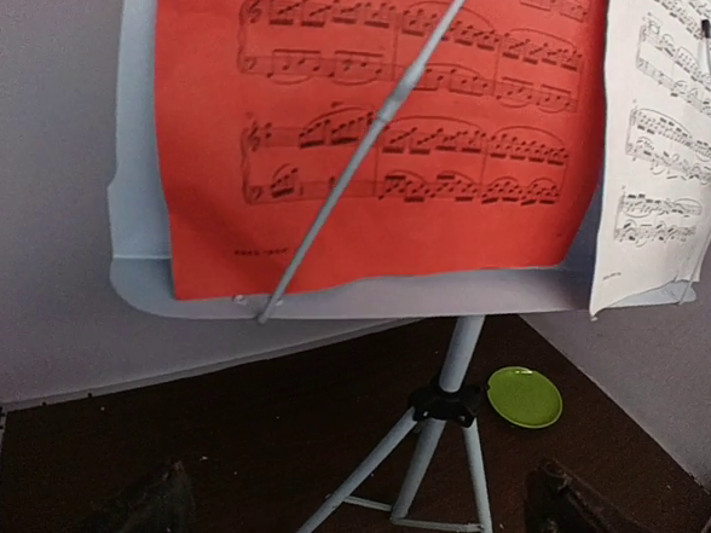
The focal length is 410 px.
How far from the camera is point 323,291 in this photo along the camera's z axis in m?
0.161

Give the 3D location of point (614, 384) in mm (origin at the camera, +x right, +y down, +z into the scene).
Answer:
(574, 258, 750)

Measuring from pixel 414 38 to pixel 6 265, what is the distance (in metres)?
0.634

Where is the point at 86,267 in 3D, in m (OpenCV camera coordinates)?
(-0.406, -0.001, 0.524)

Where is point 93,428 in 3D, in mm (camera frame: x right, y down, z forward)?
(-431, 263, 539)

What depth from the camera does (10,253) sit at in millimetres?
451

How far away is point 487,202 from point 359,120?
0.069 meters

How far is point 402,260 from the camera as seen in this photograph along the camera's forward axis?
0.172m

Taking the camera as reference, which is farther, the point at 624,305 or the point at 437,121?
the point at 624,305

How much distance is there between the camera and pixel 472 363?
77.4cm

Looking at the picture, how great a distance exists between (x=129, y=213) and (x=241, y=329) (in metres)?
0.581

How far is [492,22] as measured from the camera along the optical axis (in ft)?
0.448

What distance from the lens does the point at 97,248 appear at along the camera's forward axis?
52.1 centimetres

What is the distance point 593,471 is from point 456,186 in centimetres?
64.9

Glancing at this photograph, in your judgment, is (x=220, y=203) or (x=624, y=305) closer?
(x=220, y=203)

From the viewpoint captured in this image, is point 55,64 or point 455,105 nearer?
point 455,105

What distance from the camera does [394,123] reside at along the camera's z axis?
149 millimetres

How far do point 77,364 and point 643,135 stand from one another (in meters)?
0.791

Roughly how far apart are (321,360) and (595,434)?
1.775 feet

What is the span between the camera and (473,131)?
158mm

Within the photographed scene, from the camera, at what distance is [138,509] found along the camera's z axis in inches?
2.59

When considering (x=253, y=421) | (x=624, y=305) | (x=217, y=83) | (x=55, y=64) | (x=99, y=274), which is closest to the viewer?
(x=217, y=83)

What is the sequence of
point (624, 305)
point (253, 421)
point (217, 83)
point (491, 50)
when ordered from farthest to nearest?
point (253, 421) > point (624, 305) > point (491, 50) > point (217, 83)
